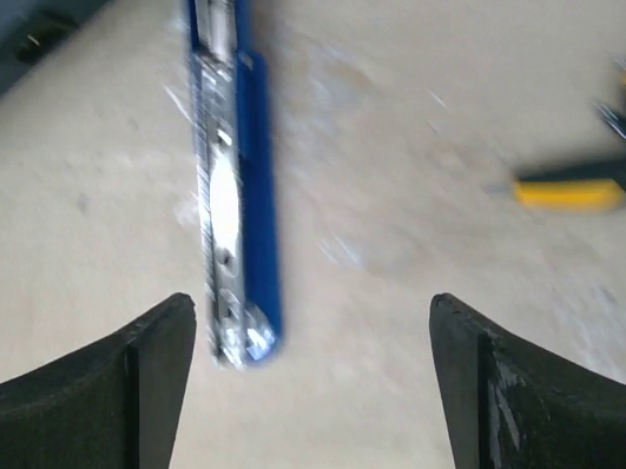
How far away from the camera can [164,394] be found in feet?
0.386

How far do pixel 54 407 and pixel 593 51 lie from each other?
9.41 inches

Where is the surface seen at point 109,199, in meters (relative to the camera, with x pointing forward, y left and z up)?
(0.264, 0.105, 0.018)

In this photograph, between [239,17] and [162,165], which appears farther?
[162,165]

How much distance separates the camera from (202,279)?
26.5cm

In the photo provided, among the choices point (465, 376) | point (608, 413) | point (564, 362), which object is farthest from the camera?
point (465, 376)

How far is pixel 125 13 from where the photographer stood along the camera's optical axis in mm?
245

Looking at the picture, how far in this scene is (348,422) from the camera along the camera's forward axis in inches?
10.56

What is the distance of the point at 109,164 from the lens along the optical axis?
26.0 cm

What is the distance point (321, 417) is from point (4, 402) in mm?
218

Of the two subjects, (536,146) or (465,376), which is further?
(536,146)

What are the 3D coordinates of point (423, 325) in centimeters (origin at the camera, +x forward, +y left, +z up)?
(25.2, -5.5, -4.5)

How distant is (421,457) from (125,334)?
20.8 cm

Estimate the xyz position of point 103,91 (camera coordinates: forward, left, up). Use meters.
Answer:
(0.254, 0.103, 0.070)

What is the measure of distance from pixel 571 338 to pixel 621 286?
0.110 feet

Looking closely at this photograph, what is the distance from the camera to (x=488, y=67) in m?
0.227

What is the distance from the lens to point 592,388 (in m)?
0.079

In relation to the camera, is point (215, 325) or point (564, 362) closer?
point (564, 362)

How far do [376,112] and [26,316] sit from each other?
0.721 feet

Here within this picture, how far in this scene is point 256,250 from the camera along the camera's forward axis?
0.244 metres

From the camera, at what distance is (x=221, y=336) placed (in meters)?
0.252

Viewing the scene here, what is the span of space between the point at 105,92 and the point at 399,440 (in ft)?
0.760

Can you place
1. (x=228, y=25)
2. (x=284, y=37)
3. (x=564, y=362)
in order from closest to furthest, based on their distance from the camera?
(x=564, y=362), (x=228, y=25), (x=284, y=37)
